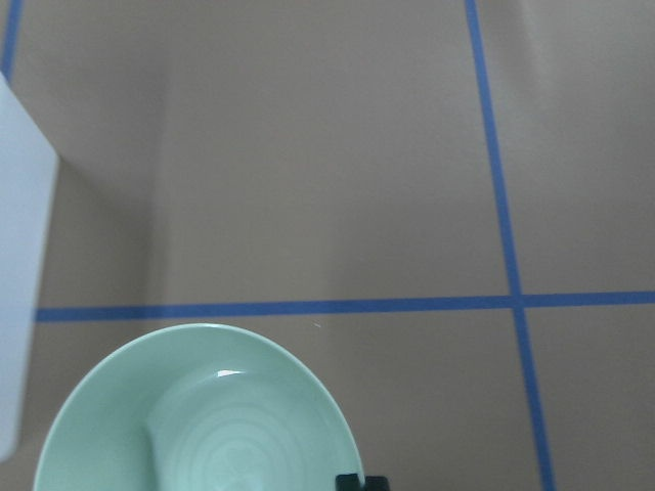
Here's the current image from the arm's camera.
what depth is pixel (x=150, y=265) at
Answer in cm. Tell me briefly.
About 35.8 cm from the camera.
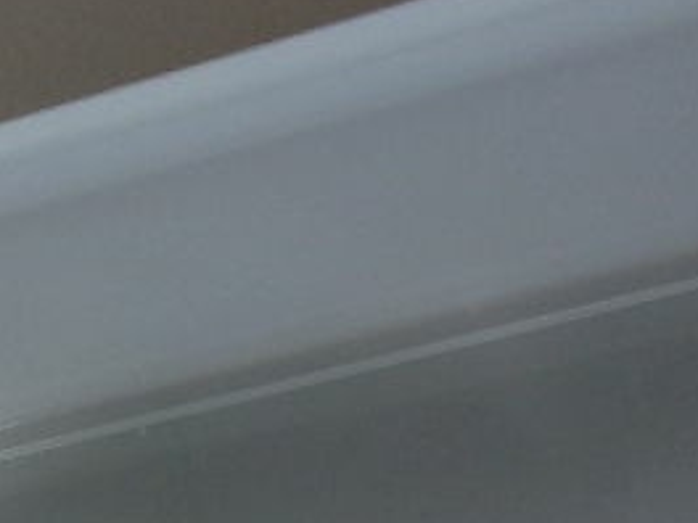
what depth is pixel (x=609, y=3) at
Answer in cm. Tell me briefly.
About 16.9 cm from the camera.
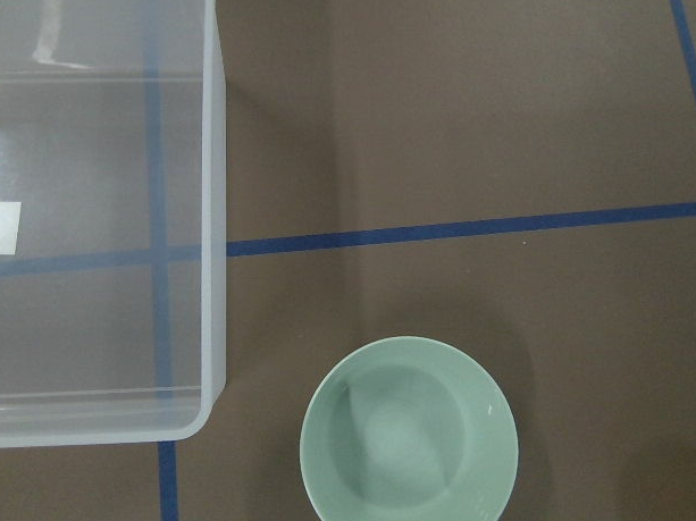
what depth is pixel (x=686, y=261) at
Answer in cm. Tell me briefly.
About 35.6 cm from the camera.
